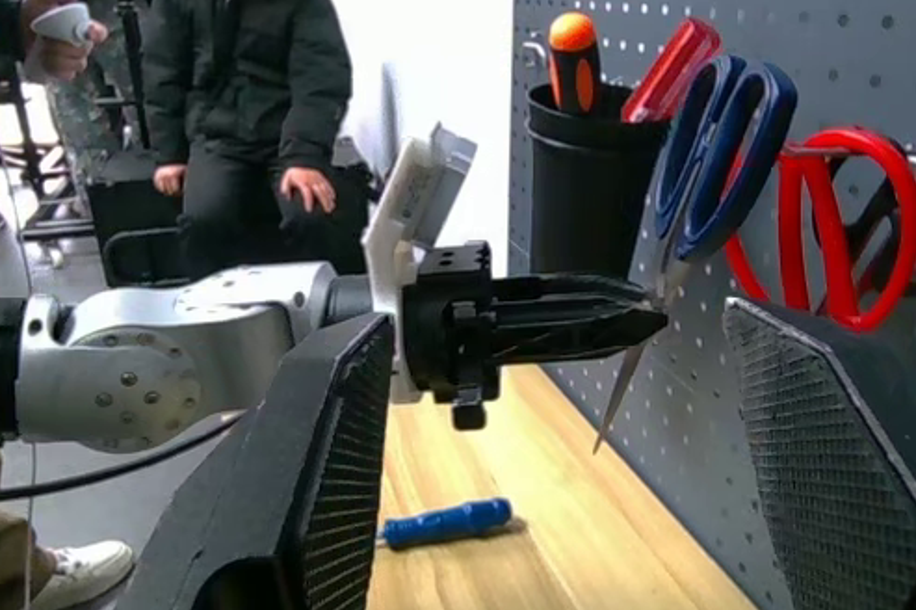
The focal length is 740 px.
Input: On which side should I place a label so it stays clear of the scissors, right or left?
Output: Left
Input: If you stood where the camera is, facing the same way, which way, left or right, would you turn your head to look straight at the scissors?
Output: Right
